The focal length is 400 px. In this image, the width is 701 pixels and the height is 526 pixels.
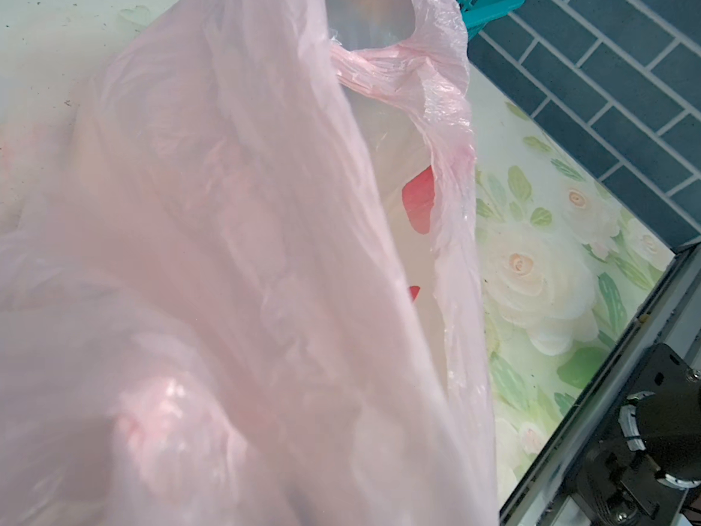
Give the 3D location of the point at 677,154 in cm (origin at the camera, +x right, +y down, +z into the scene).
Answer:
(39.3, -12.5, 57.7)

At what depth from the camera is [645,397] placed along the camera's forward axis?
0.385 m

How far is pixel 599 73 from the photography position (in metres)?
0.592

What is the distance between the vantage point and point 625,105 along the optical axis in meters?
0.588

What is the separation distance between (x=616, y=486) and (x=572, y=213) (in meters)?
0.281

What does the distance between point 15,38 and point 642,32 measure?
0.689 m

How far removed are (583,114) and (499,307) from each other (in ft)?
1.177

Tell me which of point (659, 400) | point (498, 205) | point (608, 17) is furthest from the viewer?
point (608, 17)

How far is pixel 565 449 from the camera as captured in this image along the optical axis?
0.364 m

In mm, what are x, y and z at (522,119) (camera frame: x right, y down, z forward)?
(221, -178, 587)

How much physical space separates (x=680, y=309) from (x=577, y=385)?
18.6 cm

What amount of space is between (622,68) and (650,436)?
427 mm

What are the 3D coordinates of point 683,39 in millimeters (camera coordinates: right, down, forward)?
(364, -235, 529)

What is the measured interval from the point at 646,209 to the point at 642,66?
0.172m

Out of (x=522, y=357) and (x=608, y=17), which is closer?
(x=522, y=357)

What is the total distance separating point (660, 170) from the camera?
59.5cm

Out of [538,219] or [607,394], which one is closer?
[607,394]

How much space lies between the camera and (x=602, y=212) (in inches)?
21.65

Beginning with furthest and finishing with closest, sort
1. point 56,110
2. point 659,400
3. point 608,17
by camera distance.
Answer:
point 608,17
point 659,400
point 56,110

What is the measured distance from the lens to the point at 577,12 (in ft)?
1.896

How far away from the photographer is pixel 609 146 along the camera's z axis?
61.9 centimetres

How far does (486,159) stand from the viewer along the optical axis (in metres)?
0.514

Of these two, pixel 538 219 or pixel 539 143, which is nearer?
pixel 538 219
